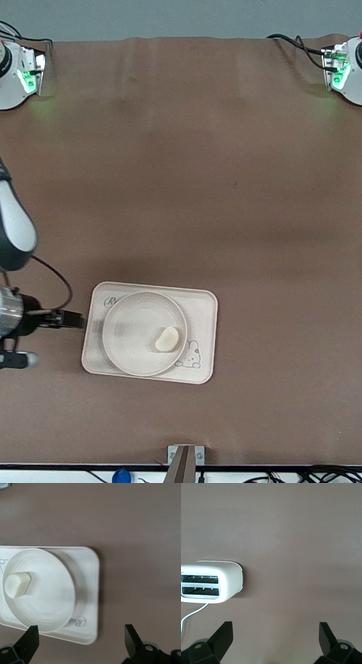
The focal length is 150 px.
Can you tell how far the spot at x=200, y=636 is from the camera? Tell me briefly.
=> About 28.7 inches from the camera.
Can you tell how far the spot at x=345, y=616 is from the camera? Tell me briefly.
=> About 24.2 inches from the camera.
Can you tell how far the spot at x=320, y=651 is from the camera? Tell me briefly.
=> About 25.8 inches from the camera.
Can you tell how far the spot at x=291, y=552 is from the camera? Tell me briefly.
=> About 23.8 inches from the camera.
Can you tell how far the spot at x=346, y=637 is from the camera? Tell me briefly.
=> About 24.8 inches from the camera.
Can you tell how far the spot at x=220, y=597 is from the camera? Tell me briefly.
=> About 19.9 inches from the camera.
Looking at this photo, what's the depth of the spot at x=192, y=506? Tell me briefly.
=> About 24.8 inches from the camera.
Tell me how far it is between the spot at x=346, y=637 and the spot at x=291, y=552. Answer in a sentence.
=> My estimate is 18.0 inches.
